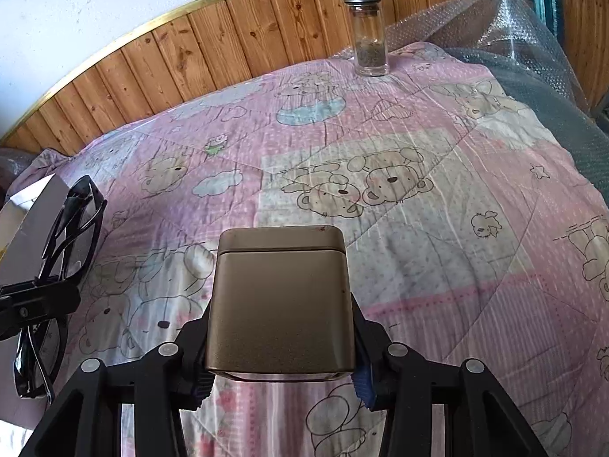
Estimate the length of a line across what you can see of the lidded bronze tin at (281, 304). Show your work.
Physical span: about 4.8 cm
Edges: (210, 304), (352, 304)
Span in the image = 352 - 210 = 142 px
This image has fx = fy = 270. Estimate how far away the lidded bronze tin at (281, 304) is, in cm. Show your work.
Depth = focal length * physical span / span in the image = 270 * 4.8 / 142 = 9.1 cm
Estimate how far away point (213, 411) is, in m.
0.161
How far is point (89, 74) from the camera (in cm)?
48.6
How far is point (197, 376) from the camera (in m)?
0.072
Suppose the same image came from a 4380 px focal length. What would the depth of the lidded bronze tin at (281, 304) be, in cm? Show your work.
Depth = focal length * physical span / span in the image = 4380 * 4.8 / 142 = 148.1 cm
